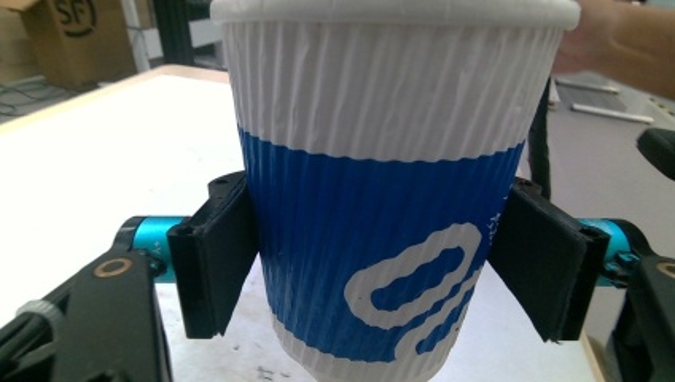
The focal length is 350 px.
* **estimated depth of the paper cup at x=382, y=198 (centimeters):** 6.2
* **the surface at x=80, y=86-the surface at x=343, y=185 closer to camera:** surface at x=343, y=185
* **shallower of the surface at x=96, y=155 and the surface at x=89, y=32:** surface at x=96, y=155
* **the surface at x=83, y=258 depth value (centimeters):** 21.8
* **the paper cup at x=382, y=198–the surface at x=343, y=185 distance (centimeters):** 0.8
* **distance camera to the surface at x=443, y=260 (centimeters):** 7.2
